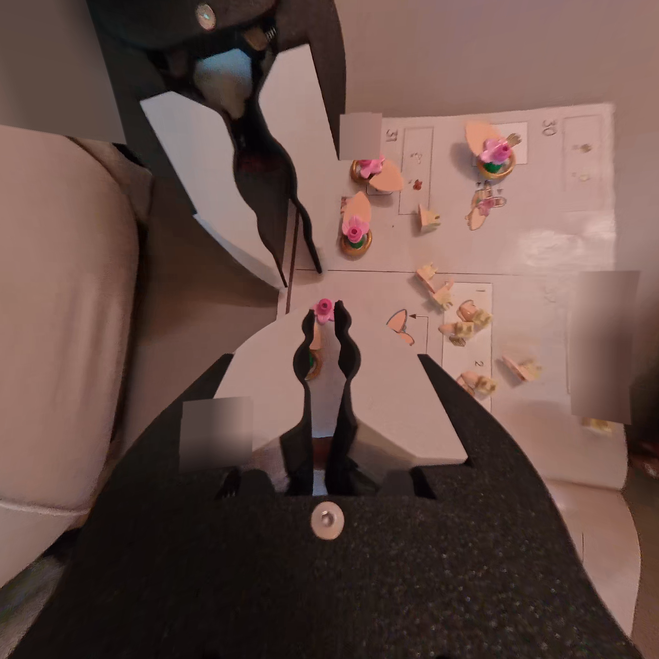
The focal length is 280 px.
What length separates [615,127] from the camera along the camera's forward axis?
14.8 centimetres

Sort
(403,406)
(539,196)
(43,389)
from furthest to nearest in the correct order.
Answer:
(539,196) → (43,389) → (403,406)

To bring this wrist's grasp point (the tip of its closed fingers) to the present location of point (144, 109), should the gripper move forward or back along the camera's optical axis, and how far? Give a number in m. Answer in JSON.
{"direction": "back", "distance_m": 0.040}

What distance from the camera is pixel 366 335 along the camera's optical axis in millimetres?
103

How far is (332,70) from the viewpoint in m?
0.111

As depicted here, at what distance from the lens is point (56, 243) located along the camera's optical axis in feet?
0.448

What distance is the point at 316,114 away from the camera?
117 millimetres

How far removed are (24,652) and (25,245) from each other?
154 millimetres

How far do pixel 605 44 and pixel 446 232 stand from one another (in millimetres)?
137

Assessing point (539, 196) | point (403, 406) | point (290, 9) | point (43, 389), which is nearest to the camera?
point (403, 406)

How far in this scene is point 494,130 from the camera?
5.91 inches

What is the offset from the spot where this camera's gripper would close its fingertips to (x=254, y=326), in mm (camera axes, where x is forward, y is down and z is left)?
(30, 9, 46)

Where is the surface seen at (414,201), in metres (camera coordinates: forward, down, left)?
(0.164, -0.076, -0.050)

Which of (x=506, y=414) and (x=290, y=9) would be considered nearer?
(x=290, y=9)

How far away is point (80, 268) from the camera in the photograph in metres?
0.146

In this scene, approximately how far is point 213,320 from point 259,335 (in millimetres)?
92

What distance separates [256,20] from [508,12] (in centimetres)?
17.2

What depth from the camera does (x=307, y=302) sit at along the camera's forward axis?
0.169 m

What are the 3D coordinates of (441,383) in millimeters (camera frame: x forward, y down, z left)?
(83, 16, -33)

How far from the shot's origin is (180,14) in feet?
0.302

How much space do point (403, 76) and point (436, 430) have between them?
0.706 ft

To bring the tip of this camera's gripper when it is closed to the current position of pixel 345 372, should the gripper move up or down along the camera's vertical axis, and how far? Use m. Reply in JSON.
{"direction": "down", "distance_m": 0.027}

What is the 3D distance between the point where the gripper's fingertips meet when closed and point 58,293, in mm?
132

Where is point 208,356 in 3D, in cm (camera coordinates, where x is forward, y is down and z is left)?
(17.7, 1.7, 7.8)

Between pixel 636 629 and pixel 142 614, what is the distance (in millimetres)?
201

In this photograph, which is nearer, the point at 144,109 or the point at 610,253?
the point at 144,109
